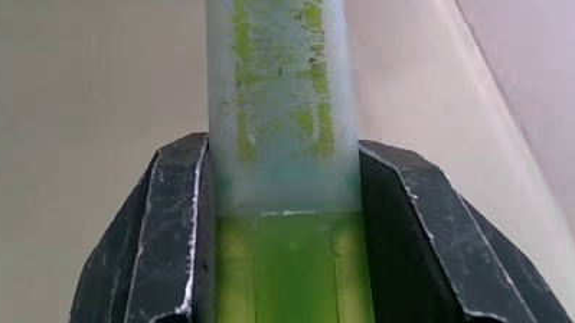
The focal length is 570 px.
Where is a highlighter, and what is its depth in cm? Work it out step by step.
Position in the image: (278, 77)
Edges: (209, 131), (355, 128)
Apparent size = sqrt((355 - 209)**2 + (131 - 128)**2) = 146 px
True size ~ 2.3 cm
Depth = focal length * true size / apparent size = 570 * 2.3 / 146 = 9.0 cm
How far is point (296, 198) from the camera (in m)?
0.084
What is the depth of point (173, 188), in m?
0.075
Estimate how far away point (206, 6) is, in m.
0.097
